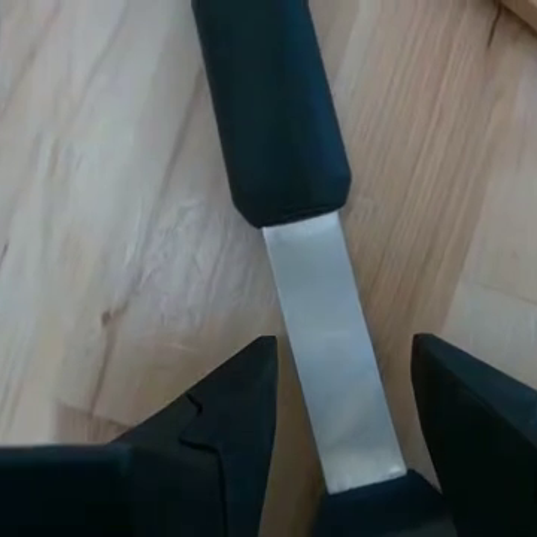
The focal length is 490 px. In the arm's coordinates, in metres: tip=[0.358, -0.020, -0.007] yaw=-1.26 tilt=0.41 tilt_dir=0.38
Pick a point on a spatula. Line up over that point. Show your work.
Spatula: pixel (300, 237)
Where the gripper would land: (349, 357)
Offset right in the picture ≈ -0.010 m
Offset up in the picture ≈ 0.026 m
Picture right, in the arm's axes = (cos(yaw), sin(yaw)) = (cos(-1.26), sin(-1.26)) = (0.306, -0.952)
Picture up, in the arm's axes = (-sin(yaw), cos(yaw)) = (0.952, 0.306)
Move = offset right * picture right + offset up * picture up = -0.010 * (0.306, -0.952) + 0.026 * (0.952, 0.306) = (0.022, 0.017) m
New position = tip + move = (0.358, -0.020) + (0.022, 0.017) = (0.380, -0.003) m
Distance to move = sqrt(0.022^2 + 0.017^2) = 0.028 m
Lined up before the move (within 0.02 m)? 0.028 >= 0.02, so no
